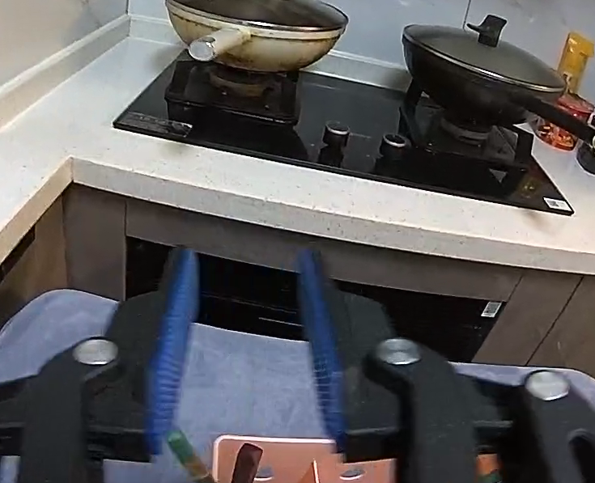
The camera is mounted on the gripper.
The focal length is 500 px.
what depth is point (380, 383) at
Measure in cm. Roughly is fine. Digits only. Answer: 9
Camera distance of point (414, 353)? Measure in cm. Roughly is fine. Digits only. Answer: 9
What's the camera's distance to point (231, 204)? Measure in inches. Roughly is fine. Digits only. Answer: 25
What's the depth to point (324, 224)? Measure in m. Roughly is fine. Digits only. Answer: 0.64
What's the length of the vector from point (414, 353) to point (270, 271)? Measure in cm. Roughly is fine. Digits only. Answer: 63
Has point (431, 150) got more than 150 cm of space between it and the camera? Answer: nope
